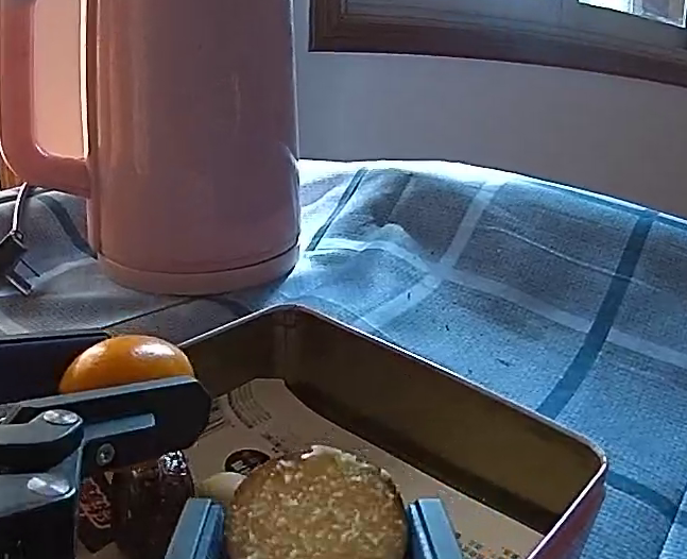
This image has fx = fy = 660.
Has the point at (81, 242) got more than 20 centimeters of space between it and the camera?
yes
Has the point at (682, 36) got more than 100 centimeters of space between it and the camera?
yes
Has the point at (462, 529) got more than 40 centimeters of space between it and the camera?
no
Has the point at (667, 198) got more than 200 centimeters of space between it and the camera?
no
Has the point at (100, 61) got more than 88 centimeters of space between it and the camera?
no
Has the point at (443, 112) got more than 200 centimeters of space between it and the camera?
no
